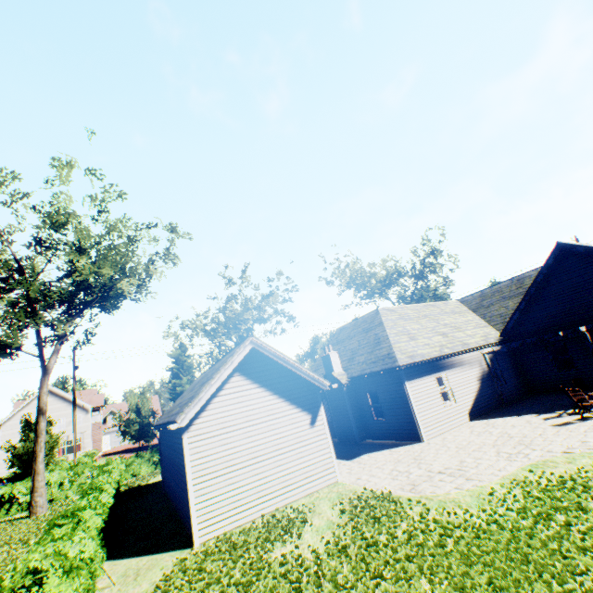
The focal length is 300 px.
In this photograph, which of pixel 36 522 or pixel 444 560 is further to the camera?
pixel 36 522

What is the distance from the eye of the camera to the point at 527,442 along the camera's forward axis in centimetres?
1021

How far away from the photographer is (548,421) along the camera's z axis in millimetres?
12023

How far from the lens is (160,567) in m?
7.56

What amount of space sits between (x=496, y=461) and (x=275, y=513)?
23.1ft

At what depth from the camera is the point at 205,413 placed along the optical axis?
32.1 feet

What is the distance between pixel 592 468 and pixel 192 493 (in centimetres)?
1068

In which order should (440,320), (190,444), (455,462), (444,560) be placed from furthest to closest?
(440,320), (455,462), (190,444), (444,560)

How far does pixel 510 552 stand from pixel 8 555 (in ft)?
51.8

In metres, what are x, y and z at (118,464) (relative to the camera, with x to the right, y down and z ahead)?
(-12.27, 11.57, 20.39)

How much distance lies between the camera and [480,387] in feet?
54.2

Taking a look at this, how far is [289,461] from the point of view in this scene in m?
10.4

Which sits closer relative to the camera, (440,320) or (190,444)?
(190,444)

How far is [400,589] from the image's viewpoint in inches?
192

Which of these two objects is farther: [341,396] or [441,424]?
[341,396]

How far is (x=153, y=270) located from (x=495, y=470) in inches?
979

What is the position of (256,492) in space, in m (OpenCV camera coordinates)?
(-1.31, 6.35, 9.61)

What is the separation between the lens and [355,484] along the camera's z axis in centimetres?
1023

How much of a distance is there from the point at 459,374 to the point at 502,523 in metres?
11.1

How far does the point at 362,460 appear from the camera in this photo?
12.8 metres

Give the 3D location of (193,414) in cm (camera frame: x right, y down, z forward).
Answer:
(-319, 365, 916)

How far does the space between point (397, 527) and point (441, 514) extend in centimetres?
109

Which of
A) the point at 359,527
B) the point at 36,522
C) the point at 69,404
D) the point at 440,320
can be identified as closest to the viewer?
the point at 359,527
